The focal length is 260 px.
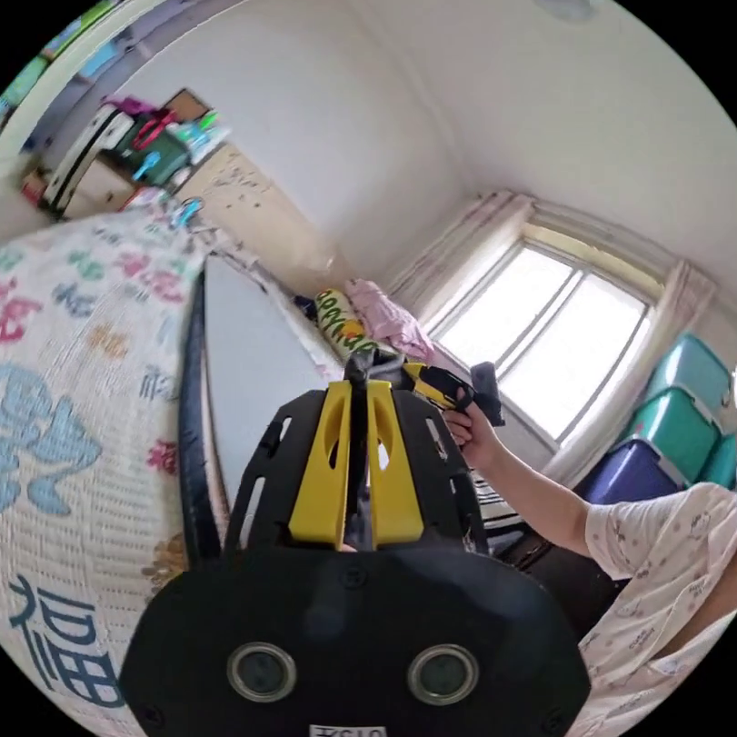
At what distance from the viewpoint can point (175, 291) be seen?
569 millimetres

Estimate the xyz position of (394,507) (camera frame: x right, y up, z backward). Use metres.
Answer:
(0.008, -0.039, -0.066)

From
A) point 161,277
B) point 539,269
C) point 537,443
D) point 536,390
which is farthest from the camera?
point 539,269

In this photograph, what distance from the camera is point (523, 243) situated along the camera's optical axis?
2.344 metres

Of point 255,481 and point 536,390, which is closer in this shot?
point 255,481

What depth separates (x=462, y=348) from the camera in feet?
7.529

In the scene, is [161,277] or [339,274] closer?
[161,277]

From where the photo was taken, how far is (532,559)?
0.698m

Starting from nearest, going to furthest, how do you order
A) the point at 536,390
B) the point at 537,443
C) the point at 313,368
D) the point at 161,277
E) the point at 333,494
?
1. the point at 333,494
2. the point at 161,277
3. the point at 313,368
4. the point at 537,443
5. the point at 536,390

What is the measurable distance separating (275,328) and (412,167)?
2464mm

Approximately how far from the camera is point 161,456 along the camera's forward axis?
23.4cm

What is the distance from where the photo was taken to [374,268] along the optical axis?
8.964 ft

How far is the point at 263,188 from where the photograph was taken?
167.8 cm

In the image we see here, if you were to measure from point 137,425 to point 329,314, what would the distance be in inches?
73.49

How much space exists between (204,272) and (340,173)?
1.820 meters

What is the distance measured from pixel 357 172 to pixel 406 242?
98.5cm

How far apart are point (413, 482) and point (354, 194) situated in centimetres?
269.3

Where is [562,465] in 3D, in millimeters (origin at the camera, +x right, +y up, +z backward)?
(1111, -539, -1146)

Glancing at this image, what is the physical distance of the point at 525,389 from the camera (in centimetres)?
179.3

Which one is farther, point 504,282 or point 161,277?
point 504,282

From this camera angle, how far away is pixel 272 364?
2.269 feet

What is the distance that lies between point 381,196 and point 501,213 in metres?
1.265

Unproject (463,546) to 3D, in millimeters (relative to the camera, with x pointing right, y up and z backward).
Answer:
(25, -46, -55)
